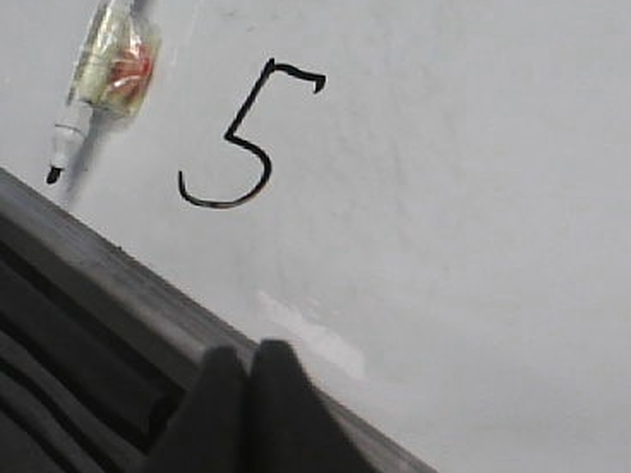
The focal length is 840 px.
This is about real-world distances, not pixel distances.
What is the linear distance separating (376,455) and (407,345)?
1.41 inches

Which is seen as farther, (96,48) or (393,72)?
(96,48)

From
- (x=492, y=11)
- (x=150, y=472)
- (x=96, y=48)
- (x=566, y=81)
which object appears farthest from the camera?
(x=96, y=48)

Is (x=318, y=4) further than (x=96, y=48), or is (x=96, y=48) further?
(x=96, y=48)

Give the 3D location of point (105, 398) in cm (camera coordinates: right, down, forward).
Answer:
(-10.3, 7.9, 41.1)

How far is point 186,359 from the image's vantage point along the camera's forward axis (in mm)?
317

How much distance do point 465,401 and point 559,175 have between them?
76mm

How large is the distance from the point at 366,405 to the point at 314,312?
0.126 ft

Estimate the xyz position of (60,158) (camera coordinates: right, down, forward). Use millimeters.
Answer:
(-114, -35, 369)

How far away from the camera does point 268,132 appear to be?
338 millimetres

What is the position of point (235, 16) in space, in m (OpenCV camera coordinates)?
(-0.036, -0.099, 0.369)

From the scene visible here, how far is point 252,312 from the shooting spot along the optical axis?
1.034ft

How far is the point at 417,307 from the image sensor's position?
282 mm

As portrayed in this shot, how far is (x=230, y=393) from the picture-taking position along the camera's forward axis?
97 mm

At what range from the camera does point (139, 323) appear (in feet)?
1.100

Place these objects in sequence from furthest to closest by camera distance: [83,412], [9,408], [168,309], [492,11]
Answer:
[9,408] > [83,412] > [168,309] > [492,11]

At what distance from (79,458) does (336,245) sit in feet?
0.819

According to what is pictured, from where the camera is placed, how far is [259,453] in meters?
0.091

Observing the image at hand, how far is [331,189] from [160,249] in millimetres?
82

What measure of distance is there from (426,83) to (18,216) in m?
0.209

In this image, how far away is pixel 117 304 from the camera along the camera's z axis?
0.344 m

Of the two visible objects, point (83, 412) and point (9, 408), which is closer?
point (83, 412)

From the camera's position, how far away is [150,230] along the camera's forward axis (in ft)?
1.165
